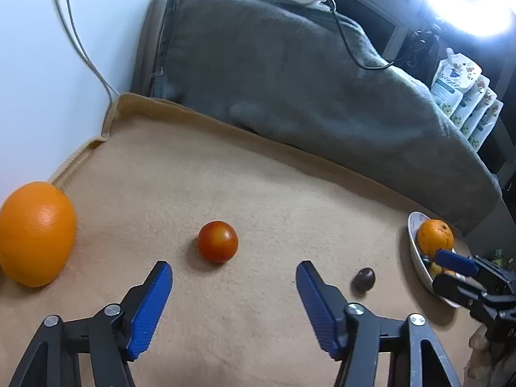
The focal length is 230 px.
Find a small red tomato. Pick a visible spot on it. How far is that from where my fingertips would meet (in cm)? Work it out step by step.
Where the fingertips would meet: at (234, 264), depth ≈ 13.1 cm
Small red tomato: at (217, 237), depth ≈ 16.4 cm
Forward = object depth - fingertip depth = 16.4 - 13.1 = 3.3 cm
Right of the fingertips ≈ -1.2 cm
Down from the fingertips ≈ -1.2 cm
Distance = √(forward² + right² + down²) = √(3.3² + (-1.2)² + (-1.2)²) = 3.7 cm
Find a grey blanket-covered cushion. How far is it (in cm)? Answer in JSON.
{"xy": [250, 64], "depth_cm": 24.1}
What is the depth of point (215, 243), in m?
0.163
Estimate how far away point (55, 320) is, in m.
0.060
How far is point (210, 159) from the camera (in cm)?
25.4
